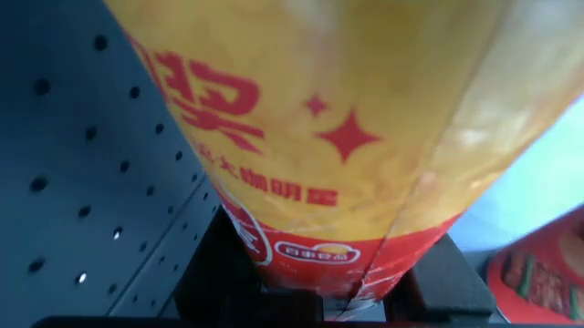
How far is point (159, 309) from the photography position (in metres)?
0.206

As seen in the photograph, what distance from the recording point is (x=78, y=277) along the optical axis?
0.452 ft

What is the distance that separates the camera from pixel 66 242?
0.126m

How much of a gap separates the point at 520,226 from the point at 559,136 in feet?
0.369

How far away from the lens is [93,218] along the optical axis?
5.32 inches

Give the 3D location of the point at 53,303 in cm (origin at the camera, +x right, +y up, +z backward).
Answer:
(-10.5, -6.0, -12.9)

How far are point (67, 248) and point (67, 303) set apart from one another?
0.098ft

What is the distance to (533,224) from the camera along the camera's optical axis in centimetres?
22.1

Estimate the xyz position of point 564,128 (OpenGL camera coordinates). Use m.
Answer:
(0.249, 0.036, -0.273)

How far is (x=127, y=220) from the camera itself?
0.154 meters

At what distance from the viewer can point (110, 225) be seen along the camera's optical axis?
5.71 inches

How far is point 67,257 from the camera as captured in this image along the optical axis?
12.9cm

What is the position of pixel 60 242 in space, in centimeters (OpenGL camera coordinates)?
(-9.8, -3.2, -12.4)

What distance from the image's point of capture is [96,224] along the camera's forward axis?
137mm
